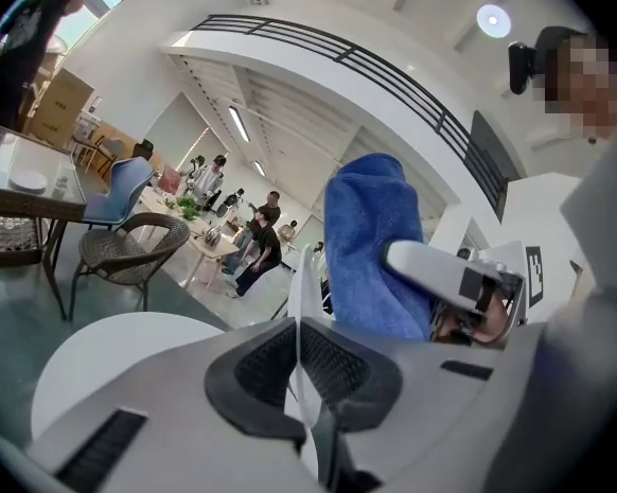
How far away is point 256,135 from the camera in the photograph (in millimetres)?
3262

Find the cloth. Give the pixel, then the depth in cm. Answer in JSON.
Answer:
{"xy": [371, 239], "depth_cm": 11.4}

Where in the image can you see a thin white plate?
(301, 292)

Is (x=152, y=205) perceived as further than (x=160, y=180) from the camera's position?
No

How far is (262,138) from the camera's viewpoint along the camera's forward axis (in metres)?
3.509

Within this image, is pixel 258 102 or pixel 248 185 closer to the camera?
pixel 258 102

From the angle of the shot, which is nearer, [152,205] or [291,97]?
[152,205]

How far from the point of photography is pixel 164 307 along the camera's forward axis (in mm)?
954

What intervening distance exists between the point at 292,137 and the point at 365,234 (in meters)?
3.611

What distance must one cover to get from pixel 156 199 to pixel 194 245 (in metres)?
0.812

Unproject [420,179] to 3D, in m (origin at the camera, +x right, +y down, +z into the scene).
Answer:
(1.564, -0.913, 1.900)

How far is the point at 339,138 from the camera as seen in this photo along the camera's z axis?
86.36 inches

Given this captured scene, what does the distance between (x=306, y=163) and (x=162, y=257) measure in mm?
3859

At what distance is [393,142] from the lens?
137.9 centimetres

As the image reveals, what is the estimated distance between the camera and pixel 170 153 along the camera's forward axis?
313.3cm

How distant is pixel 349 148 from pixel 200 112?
420.7 cm

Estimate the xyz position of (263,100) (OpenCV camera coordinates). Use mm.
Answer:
(-749, -2579, 2141)

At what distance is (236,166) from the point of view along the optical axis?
15.308 feet

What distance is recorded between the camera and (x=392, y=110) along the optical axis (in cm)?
123.4
